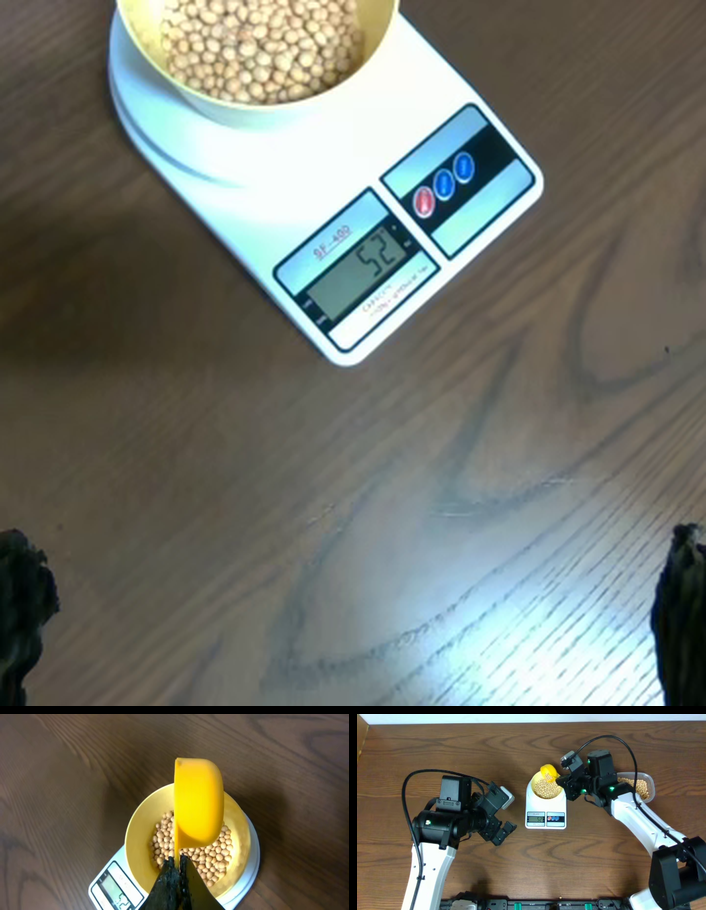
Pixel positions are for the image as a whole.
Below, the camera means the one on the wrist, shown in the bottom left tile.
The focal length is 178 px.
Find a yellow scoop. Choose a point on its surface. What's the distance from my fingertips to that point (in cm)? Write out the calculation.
Where the fingertips would meet: at (172, 875), depth ≈ 9.5 cm
Yellow scoop: at (199, 800), depth ≈ 10.1 cm
Ahead = object depth - fingertip depth = 10.1 - 9.5 = 0.6 cm
Right of the fingertips ≈ 1.5 cm
Down from the fingertips ≈ -4.1 cm
Straight-line distance = sqrt(ahead^2 + right^2 + down^2) = sqrt(0.6^2 + 1.5^2 + (-4.1)^2) = 4.4 cm
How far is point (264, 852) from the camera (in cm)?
21.8
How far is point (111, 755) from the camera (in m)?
0.361
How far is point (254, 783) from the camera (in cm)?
25.6
